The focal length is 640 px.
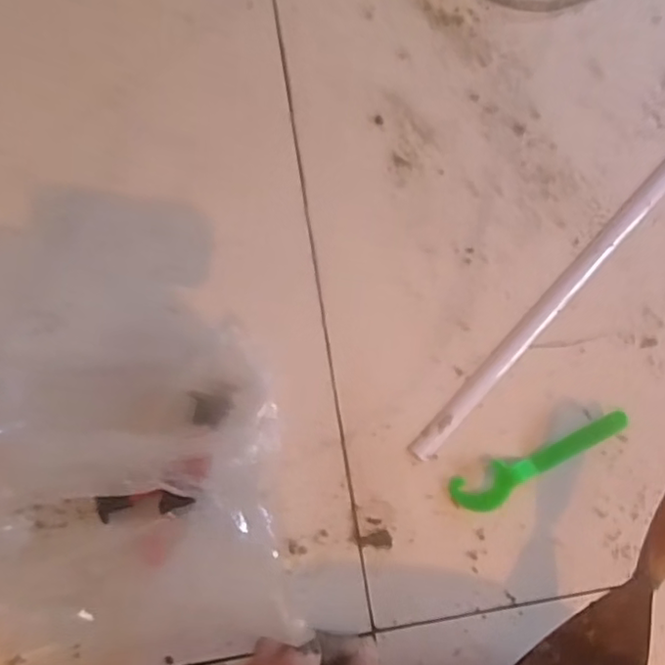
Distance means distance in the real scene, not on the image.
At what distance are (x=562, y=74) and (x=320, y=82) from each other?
0.198 m

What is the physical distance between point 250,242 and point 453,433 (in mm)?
220

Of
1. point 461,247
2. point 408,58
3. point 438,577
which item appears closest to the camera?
point 438,577

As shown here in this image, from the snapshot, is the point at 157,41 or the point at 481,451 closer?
the point at 481,451

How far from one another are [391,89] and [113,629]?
0.468 meters

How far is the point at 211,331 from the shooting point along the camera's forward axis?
0.504m

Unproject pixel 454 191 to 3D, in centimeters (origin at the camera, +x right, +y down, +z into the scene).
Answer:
(10.2, -10.7, 52.7)

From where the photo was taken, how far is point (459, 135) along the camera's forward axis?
54.2 centimetres

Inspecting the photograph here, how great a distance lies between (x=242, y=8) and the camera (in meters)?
0.600

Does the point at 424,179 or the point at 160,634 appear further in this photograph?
the point at 424,179

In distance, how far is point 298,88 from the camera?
0.575m

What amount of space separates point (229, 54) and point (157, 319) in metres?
0.235

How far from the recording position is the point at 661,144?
20.28 inches

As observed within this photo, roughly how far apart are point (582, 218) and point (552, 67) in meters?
0.130

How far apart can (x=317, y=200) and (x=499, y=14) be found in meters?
0.218

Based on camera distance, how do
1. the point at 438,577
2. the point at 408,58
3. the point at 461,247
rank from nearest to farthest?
the point at 438,577 < the point at 461,247 < the point at 408,58

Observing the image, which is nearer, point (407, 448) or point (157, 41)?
point (407, 448)

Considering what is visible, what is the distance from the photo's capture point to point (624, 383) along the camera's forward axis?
46.5 cm

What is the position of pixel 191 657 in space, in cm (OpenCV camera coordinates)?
(-9.7, 23.2, 44.0)

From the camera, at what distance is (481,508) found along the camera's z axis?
443 mm

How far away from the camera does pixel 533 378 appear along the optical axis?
477mm

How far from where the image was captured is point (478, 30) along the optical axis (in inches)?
22.12

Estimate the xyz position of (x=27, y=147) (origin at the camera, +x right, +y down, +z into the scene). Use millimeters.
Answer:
(-232, -136, 574)
